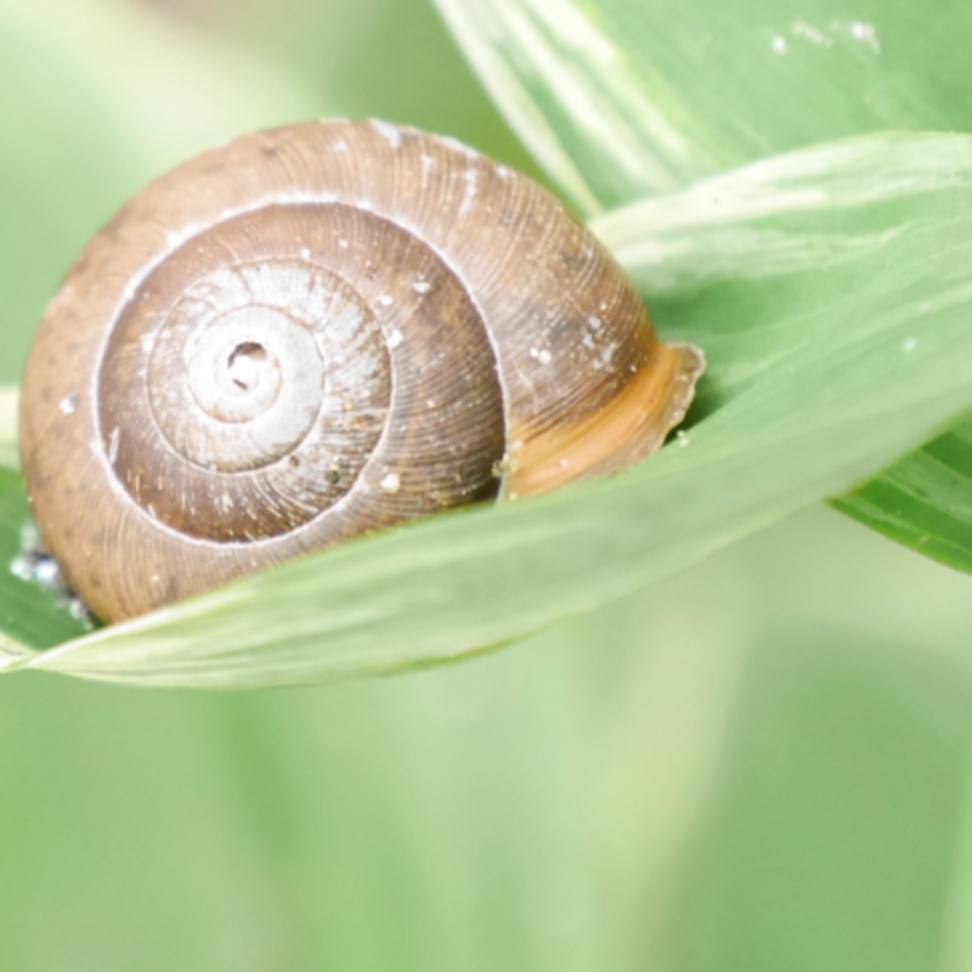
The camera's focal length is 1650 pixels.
Question: longest dimension the snail shell at pixel (325, 356)
I need it in cm.
Answer: Around 2.7cm, longest side.

Question: whats closer to the camera the snail shell at pixel (325, 356) or the green leaf at pixel (770, 435)
Answer: It's the green leaf.

Question: Roughly how far is the snail shell at pixel (325, 356) from the green leaf at pixel (770, 435) in the actual scene (cm)?
Answer: Around 2.6cm, point to point.

